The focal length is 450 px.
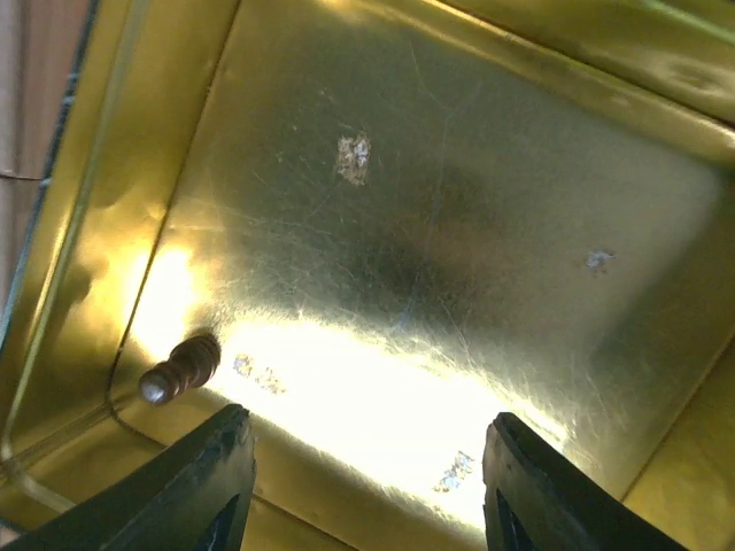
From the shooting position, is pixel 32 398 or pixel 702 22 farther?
pixel 32 398

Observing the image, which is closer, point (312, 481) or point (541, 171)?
point (541, 171)

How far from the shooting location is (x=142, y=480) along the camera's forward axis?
2.36 inches

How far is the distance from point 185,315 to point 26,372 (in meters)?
0.046

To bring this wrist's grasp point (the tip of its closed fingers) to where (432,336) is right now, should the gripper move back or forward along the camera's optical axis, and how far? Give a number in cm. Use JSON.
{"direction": "forward", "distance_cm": 4.4}

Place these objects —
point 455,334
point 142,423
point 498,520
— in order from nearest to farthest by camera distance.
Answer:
point 498,520
point 455,334
point 142,423

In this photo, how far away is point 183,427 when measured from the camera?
0.521 ft

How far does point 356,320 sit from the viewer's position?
0.467ft

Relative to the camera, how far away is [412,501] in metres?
0.150

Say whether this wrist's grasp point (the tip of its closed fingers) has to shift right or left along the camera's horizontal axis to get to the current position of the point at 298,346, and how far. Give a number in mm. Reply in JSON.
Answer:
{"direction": "left", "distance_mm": 24}

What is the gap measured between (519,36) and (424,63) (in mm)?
26

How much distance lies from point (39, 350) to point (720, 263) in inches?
7.28

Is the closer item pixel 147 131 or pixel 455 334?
pixel 147 131

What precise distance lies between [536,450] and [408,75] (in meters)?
0.103

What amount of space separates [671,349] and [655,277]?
0.071ft

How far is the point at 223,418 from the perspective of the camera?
81 millimetres

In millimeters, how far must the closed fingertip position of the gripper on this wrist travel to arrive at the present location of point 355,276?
55

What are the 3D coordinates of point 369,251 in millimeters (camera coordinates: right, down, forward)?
(1, -7, 138)

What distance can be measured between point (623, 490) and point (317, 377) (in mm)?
101

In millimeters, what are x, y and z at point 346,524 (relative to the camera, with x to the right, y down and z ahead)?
(-7, 87, 155)

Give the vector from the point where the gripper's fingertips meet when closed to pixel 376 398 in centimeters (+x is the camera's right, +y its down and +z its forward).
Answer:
(0.1, 0.8, 5.0)

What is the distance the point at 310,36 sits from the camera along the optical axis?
0.131 metres

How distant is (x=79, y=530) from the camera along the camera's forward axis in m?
0.049

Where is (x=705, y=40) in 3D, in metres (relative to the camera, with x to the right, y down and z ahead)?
(0.067, -0.046, 0.088)

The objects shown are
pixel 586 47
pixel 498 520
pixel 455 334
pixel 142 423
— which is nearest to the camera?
pixel 498 520

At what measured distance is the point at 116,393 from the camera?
0.161m

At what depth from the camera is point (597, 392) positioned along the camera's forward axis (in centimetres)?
13.3
